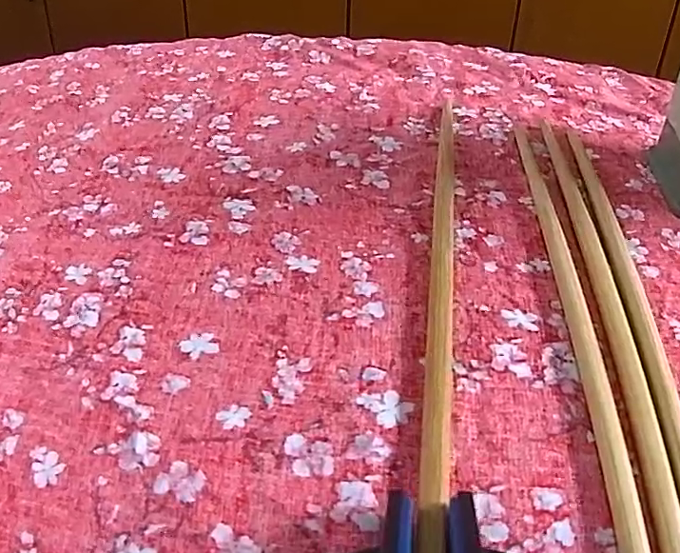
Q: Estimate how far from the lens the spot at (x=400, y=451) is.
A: 5.4 inches.
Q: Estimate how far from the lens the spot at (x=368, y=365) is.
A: 6.2 inches.
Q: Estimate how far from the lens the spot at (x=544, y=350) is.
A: 6.3 inches.
